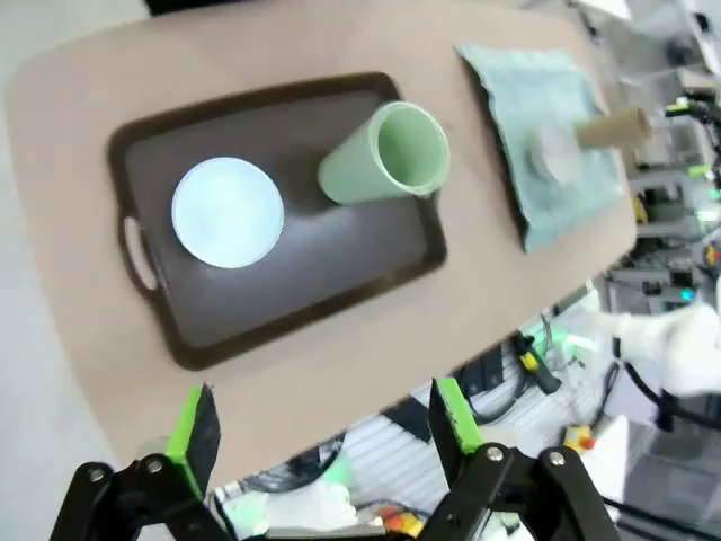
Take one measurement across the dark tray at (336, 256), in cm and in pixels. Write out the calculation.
True size ≈ 28.9 cm
Edges: (234, 96), (309, 322)
Size in pixels = sqrt((309 - 234)^2 + (322 - 96)^2) = 238 px
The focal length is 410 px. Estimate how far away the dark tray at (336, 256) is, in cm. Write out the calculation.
Distance = focal length * true size / size in pixels = 410 * 28.9 / 238 = 49.8 cm
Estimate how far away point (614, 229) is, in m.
0.827
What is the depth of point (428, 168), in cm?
41.4
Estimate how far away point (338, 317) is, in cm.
52.4
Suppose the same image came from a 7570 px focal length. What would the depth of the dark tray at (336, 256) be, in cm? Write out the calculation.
Distance = focal length * true size / size in pixels = 7570 * 28.9 / 238 = 919.2 cm
